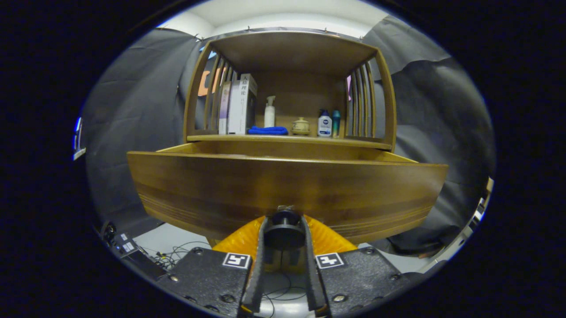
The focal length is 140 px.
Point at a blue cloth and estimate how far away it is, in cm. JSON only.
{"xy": [272, 130], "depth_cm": 50.8}
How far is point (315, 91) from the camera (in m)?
0.603
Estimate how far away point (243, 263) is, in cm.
5.9
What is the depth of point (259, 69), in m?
0.538
